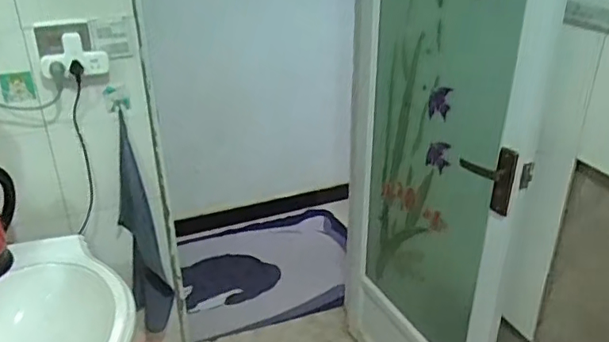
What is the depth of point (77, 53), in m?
1.243
